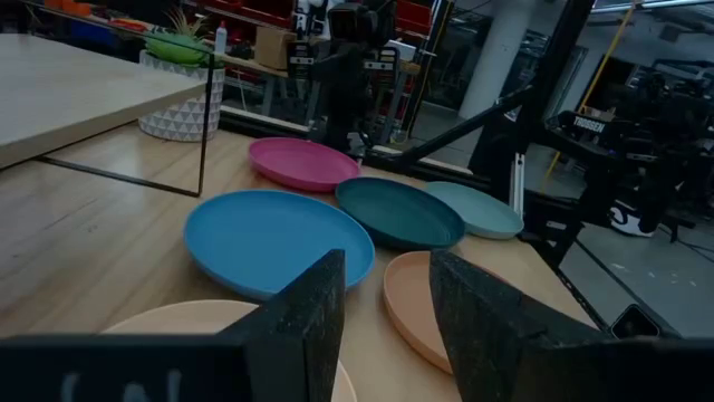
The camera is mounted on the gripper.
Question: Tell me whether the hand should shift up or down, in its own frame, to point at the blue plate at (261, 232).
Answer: down

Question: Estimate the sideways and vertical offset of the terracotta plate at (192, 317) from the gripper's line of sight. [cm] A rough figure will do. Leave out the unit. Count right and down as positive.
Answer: [-14, 13]

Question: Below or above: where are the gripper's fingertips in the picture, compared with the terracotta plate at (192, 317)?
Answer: above

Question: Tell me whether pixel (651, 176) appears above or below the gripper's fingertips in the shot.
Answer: above

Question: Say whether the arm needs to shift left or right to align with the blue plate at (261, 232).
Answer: left

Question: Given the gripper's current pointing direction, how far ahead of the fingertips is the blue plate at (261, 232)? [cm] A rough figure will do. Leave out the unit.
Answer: 28

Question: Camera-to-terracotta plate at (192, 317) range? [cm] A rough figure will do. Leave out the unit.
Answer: 29

